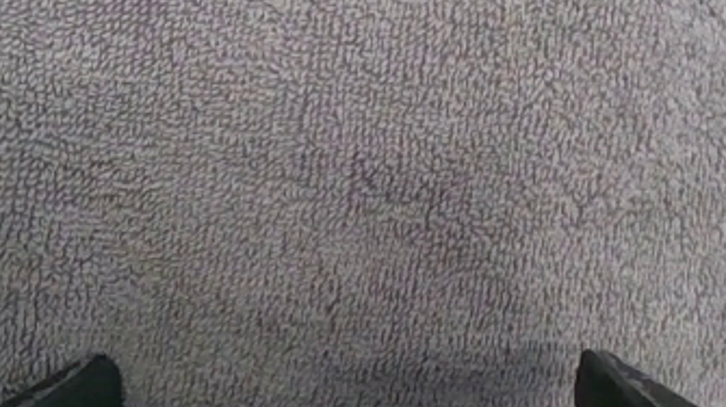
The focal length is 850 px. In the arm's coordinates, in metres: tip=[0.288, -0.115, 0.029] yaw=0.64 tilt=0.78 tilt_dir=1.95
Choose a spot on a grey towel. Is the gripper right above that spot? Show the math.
Grey towel: at (332, 66)
Spot straight below the gripper: (342, 364)
Error right in the picture ~ 0.001 m
Error up in the picture ~ 0.054 m
Picture right, in the arm's axes = (cos(yaw), sin(yaw)) = (cos(0.64), sin(0.64)) = (0.802, 0.597)
Picture up, in the arm's axes = (-sin(yaw), cos(yaw)) = (-0.597, 0.802)
Move = error right * picture right + error up * picture up = 0.001 * (0.802, 0.597) + 0.054 * (-0.597, 0.802) = (-0.031, 0.044) m
Goal = tip + move = (0.288, -0.115) + (-0.031, 0.044) = (0.257, -0.071) m
Length of the move = sqrt((-0.031)**2 + 0.044**2) = 0.054 m
Lined up (within 0.02 m)? 0.054 >= 0.02, so no
